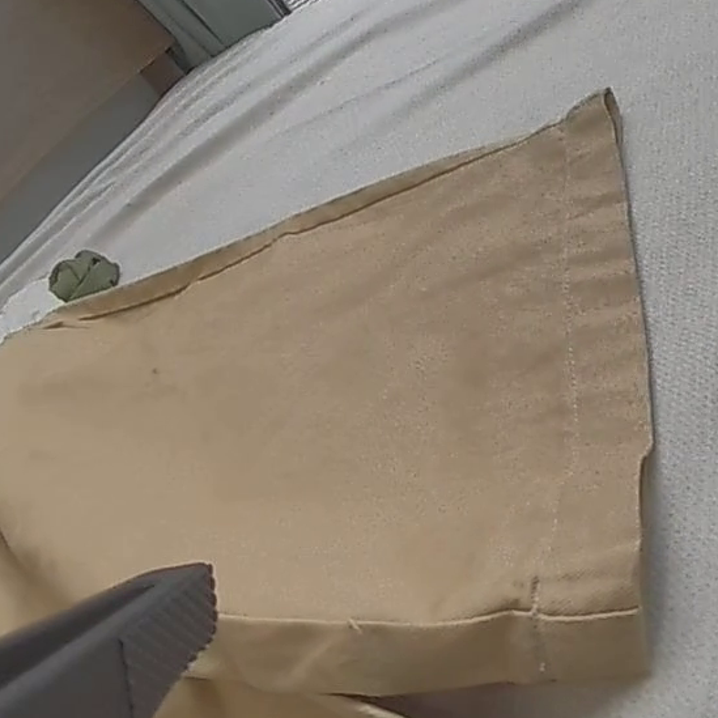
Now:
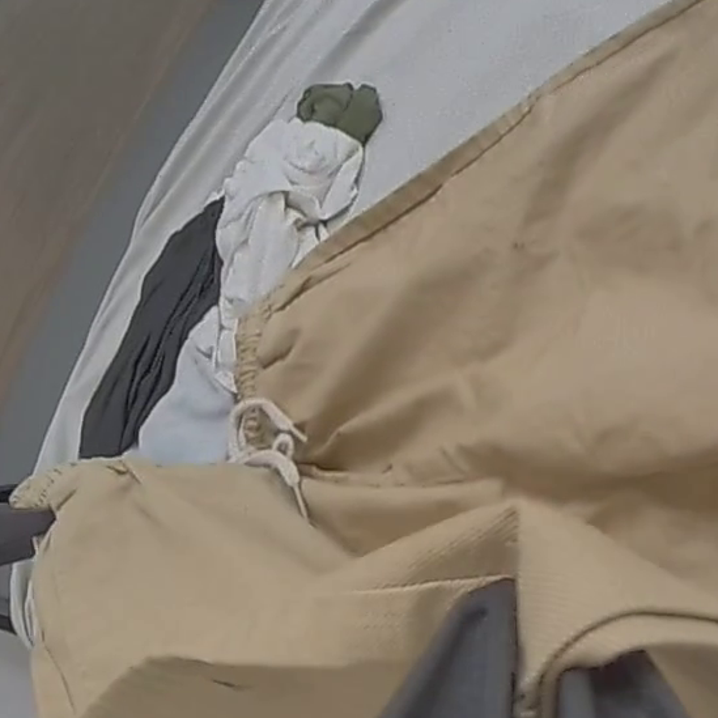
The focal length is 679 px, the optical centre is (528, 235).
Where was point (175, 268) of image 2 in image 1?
out of view
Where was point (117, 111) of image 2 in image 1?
out of view
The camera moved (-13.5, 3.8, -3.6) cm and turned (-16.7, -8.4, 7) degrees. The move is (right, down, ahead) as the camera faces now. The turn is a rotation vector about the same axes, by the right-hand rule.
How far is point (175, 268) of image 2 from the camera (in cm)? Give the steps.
In image 1: out of view, so can't triangulate
Depth by eye: about 65.3 cm
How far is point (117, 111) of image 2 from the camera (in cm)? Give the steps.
In image 1: out of view, so can't triangulate
Depth by eye: about 100.3 cm
